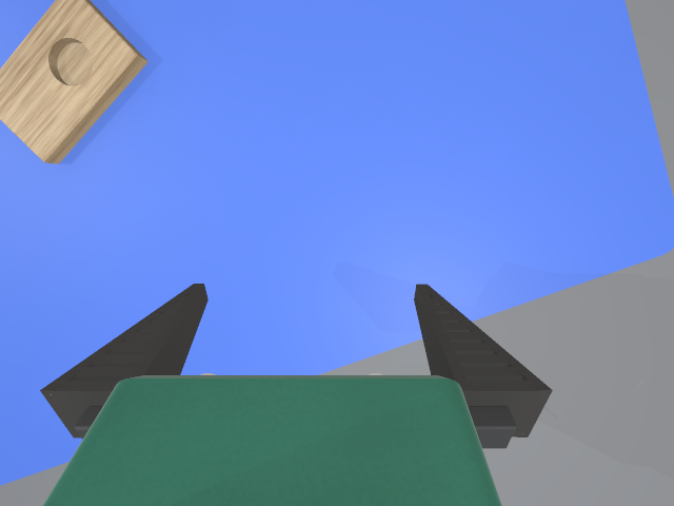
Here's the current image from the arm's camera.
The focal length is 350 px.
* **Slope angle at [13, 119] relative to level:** 0°
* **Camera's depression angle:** 81°
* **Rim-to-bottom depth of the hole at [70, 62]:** 0.005 m
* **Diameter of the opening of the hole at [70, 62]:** 0.020 m
